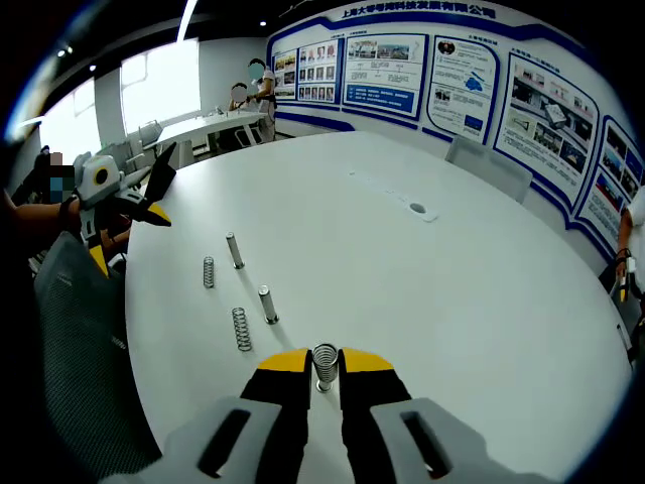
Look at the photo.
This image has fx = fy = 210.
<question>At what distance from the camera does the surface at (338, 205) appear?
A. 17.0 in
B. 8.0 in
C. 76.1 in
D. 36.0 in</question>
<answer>A</answer>
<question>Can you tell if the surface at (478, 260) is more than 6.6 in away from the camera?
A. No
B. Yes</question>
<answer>B</answer>
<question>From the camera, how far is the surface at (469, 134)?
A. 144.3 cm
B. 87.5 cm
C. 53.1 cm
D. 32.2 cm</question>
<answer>A</answer>
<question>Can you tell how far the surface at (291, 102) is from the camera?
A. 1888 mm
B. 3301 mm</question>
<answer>B</answer>
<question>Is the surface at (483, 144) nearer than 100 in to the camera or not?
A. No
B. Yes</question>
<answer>B</answer>
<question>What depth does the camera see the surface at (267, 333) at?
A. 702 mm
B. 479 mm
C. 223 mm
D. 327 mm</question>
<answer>C</answer>
